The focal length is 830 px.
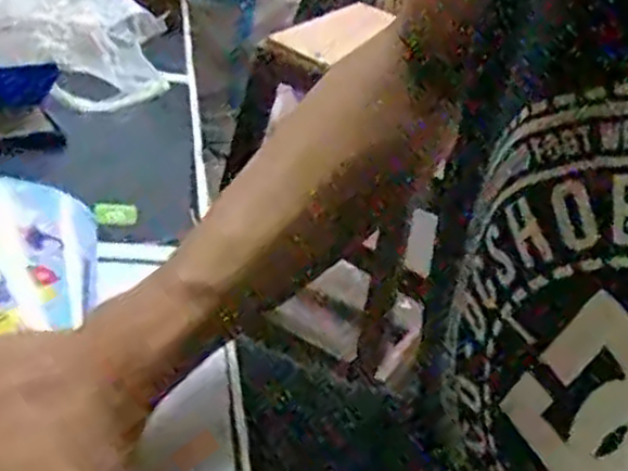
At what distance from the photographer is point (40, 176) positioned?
1.943 feet

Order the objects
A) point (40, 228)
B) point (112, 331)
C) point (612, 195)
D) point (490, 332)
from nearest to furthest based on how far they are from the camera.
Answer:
point (612, 195)
point (490, 332)
point (112, 331)
point (40, 228)

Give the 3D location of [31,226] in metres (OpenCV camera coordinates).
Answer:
(-0.148, -0.005, 0.427)

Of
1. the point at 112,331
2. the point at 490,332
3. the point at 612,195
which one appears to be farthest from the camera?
the point at 112,331

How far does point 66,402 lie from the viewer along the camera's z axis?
1.021ft

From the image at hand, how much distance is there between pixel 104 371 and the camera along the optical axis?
0.323 metres

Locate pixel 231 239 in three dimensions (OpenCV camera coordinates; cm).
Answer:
(-3.7, 0.2, 36.8)

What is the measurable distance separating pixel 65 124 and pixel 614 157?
1.494 feet

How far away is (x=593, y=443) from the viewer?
265 millimetres

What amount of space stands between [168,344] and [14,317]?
0.090m

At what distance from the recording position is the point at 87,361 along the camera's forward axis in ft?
1.066

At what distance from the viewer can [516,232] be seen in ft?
0.913

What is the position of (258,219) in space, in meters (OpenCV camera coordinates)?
(-0.025, -0.007, 0.373)

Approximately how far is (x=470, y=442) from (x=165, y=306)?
0.436 ft

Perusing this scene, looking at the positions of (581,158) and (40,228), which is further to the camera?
(40,228)

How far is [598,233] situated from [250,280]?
0.151 meters

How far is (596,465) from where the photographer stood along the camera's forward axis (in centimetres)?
26.1

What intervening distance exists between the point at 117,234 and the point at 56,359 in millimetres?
198

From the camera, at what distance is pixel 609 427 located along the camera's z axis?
26.0cm

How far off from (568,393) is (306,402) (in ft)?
0.368

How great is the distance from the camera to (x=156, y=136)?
670 millimetres

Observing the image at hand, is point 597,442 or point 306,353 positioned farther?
point 306,353

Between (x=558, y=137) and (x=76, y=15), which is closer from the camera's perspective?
(x=558, y=137)
